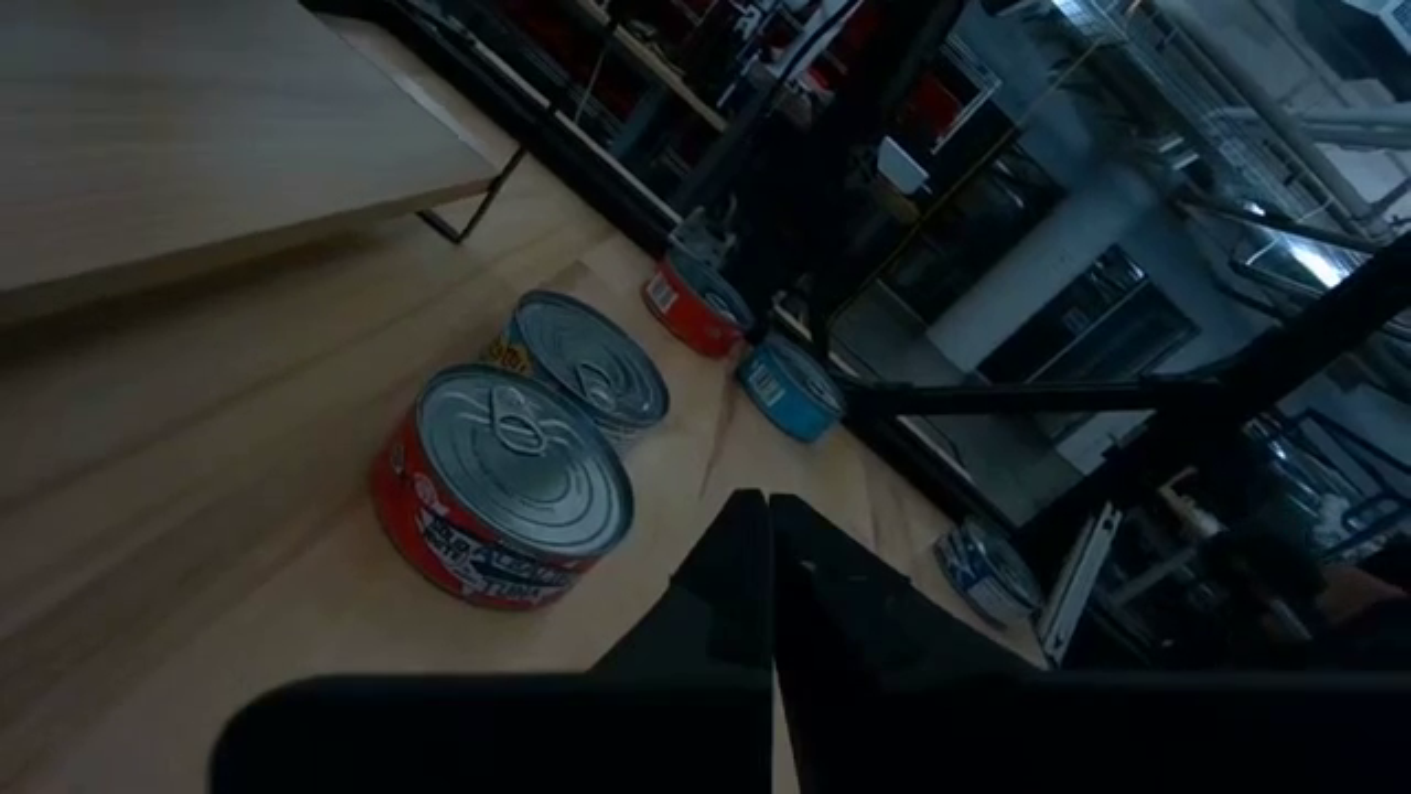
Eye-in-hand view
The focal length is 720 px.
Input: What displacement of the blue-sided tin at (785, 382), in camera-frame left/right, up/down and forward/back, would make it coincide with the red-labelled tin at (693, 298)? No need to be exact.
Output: 7cm left, 6cm up, 1cm back
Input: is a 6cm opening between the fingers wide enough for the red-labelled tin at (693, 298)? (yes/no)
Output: no
